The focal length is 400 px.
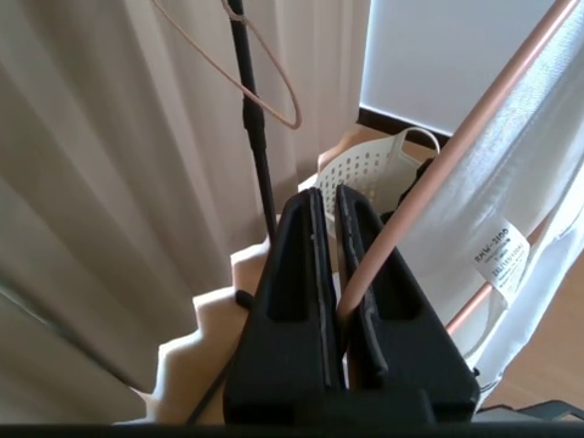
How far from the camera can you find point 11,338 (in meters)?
0.671

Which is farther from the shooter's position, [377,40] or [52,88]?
[377,40]

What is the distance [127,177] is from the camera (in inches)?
29.14

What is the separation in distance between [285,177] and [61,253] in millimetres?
701

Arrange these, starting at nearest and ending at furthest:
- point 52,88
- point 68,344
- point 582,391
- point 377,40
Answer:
point 52,88 → point 68,344 → point 582,391 → point 377,40

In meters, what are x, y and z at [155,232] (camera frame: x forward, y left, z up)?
(0.881, 0.304, -0.031)

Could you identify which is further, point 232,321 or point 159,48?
point 232,321

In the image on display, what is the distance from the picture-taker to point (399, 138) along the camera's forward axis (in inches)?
47.99

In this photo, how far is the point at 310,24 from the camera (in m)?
1.005

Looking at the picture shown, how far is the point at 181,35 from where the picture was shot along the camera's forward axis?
68.8 centimetres

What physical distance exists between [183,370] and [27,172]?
2.604 feet

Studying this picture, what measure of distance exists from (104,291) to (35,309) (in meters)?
0.149

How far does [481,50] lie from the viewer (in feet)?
4.071

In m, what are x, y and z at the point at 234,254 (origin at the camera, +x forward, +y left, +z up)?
(1.263, 0.184, -0.114)

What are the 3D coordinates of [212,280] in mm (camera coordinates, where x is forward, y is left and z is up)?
(1196, 241, -186)

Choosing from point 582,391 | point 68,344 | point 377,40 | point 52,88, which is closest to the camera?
point 52,88

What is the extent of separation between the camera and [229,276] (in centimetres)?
127.0

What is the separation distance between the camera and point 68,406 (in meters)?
0.885

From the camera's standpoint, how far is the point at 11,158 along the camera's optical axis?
55.4 cm

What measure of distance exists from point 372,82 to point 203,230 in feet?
3.035

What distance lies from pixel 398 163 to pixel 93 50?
92.0 centimetres

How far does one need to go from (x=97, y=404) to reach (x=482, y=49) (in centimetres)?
148.1

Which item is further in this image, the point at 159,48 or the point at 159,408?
the point at 159,408
